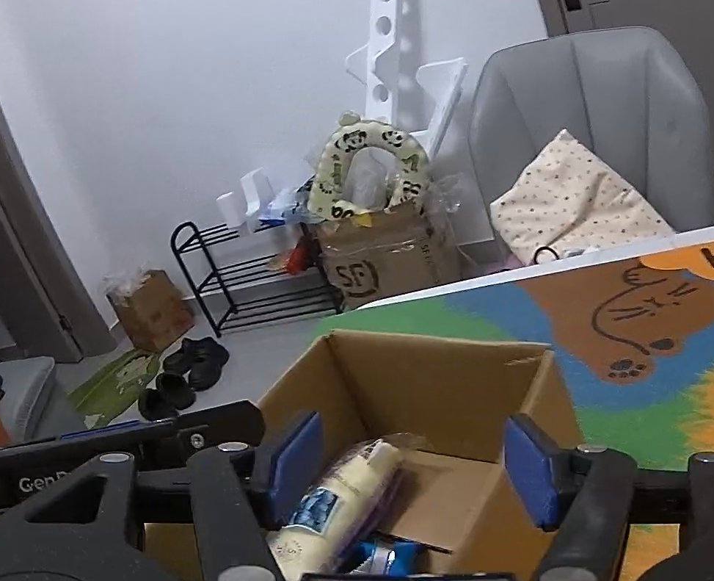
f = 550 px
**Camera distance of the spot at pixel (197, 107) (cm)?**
209.6

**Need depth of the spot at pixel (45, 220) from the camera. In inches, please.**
94.6

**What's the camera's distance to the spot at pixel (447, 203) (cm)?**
177.6

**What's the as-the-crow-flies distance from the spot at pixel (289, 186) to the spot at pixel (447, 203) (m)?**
0.697

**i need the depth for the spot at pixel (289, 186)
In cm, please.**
216.2

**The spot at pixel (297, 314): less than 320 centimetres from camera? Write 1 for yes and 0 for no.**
1

